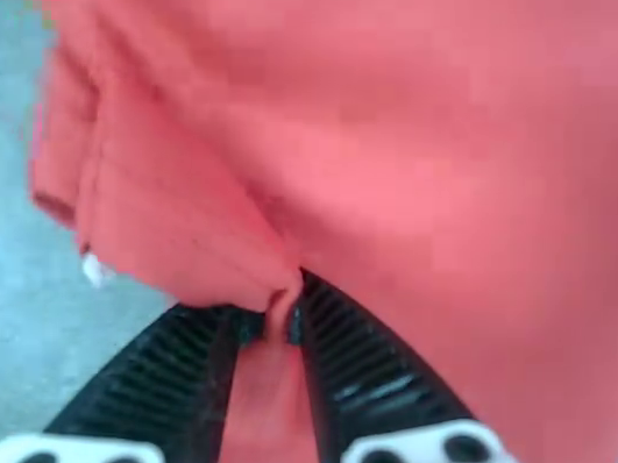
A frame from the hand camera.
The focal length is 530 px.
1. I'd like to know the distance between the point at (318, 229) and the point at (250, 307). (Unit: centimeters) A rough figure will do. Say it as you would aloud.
Three centimetres.
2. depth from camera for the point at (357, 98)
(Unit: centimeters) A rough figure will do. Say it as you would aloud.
Thirteen centimetres.
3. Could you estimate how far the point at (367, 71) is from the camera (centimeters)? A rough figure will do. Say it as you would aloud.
Twelve centimetres.
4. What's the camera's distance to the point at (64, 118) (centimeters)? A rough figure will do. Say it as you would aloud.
Thirteen centimetres.
